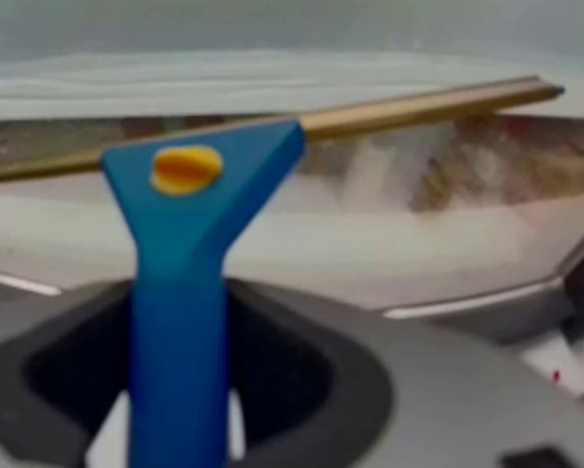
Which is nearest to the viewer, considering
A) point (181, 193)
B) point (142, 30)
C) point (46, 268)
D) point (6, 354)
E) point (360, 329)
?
point (6, 354)

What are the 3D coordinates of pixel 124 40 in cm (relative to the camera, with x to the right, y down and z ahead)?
(-9.2, -11.1, 12.7)

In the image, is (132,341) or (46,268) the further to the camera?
(46,268)

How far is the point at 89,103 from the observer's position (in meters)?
0.145

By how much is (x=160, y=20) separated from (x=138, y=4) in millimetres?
16

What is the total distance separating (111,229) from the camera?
1.616ft

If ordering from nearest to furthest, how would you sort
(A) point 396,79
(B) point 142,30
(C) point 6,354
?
(C) point 6,354 → (B) point 142,30 → (A) point 396,79

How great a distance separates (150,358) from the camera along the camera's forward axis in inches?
3.74

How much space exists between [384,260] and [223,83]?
17.83 inches

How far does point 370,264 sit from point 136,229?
0.483 m

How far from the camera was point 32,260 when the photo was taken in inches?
17.51

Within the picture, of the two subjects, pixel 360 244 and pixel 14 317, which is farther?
pixel 360 244

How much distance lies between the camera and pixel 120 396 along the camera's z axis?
98 millimetres

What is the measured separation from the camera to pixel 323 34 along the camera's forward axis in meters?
0.151

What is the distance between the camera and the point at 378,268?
53.9cm

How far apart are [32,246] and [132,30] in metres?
0.551

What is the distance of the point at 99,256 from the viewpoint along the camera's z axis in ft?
1.557

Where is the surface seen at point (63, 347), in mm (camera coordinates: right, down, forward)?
(-54, 34, 63)

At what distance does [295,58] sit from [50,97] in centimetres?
16.8

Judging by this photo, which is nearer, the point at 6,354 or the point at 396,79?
the point at 6,354

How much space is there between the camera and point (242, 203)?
10.7 centimetres

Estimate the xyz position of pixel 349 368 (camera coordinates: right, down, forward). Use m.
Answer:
(0.013, 0.030, 0.070)

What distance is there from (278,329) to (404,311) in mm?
465
